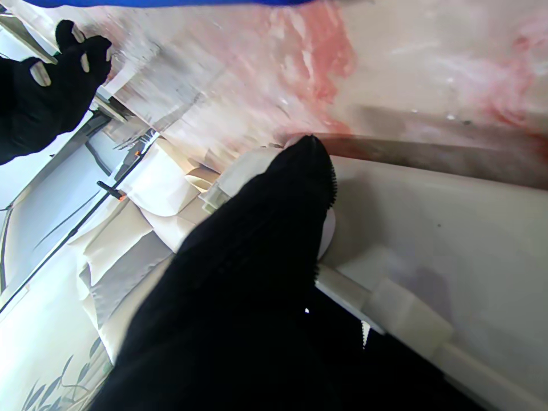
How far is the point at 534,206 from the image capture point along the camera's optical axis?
0.082 metres

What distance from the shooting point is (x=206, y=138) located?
39.2cm

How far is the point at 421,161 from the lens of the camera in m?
0.133

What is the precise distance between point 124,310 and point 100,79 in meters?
0.484

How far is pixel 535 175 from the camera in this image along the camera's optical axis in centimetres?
9.6

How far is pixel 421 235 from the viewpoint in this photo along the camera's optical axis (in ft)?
0.331

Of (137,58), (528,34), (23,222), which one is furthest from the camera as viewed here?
(23,222)

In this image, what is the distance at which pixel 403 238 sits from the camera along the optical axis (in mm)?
105

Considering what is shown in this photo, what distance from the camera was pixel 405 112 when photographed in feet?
0.375

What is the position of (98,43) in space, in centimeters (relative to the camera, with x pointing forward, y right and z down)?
(21.7, -11.3, -10.5)

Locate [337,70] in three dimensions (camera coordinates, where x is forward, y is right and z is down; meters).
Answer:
(0.121, 0.025, -0.053)

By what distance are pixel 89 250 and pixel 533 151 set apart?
0.917m

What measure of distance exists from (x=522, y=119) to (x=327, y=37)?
0.069 metres

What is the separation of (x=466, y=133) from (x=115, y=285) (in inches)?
27.87

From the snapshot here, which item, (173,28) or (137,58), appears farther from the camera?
(137,58)

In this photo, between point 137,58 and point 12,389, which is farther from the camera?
point 12,389

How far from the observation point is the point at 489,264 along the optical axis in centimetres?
8.5

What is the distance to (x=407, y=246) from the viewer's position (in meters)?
0.103

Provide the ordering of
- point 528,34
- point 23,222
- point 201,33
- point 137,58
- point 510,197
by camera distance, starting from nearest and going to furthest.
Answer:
point 528,34
point 510,197
point 201,33
point 137,58
point 23,222

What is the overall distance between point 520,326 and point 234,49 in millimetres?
164

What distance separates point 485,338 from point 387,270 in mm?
35

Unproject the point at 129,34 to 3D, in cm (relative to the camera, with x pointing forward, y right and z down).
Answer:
(25.2, -10.9, -13.0)
